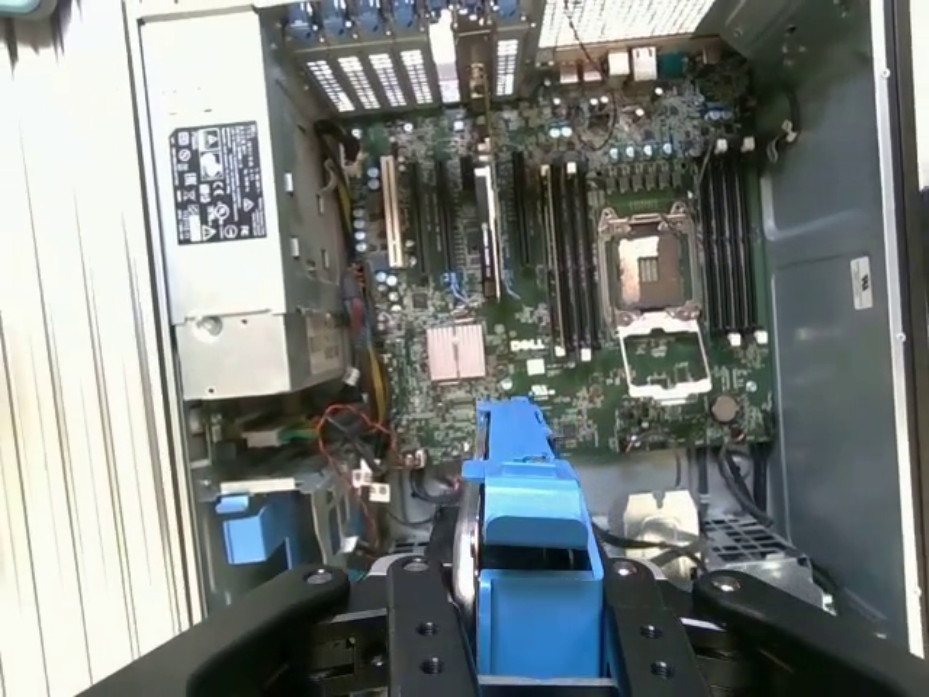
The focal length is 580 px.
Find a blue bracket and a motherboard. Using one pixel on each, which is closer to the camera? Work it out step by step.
Blue bracket: at (540, 616), depth ≈ 10.2 cm
Motherboard: at (559, 240), depth ≈ 45.6 cm
Depths: 10.2 < 45.6
Closer to the camera: blue bracket
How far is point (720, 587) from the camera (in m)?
0.110
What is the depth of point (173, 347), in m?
0.328
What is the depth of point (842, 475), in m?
0.372
